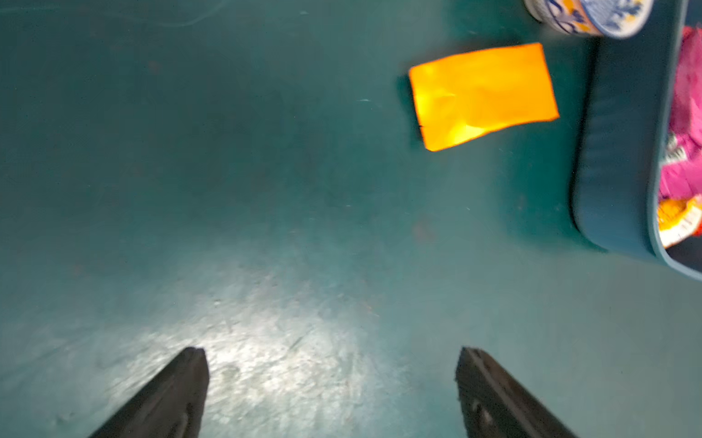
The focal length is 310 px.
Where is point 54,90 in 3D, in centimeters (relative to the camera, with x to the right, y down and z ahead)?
(-13.1, -5.3, 12.5)

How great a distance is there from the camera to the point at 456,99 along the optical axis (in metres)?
0.212

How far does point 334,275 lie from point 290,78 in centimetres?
11.5

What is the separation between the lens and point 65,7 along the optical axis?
124 millimetres

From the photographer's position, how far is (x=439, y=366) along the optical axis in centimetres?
24.0

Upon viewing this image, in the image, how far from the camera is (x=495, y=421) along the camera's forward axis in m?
0.086

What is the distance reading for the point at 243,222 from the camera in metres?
0.167

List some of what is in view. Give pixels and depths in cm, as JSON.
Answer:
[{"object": "storage box", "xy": [611, 142], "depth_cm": 27.7}]

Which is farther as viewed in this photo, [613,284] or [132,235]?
[613,284]

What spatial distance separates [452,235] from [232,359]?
0.168m

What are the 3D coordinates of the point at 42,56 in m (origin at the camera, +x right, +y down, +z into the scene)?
(-0.134, -0.066, 0.122)

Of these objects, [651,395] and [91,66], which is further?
[651,395]

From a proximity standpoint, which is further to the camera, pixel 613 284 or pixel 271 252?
pixel 613 284

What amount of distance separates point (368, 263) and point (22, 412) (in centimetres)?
17.8

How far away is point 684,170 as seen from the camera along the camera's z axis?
241 millimetres

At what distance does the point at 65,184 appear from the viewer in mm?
130

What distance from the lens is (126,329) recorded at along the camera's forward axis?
0.146m

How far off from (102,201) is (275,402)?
138 millimetres
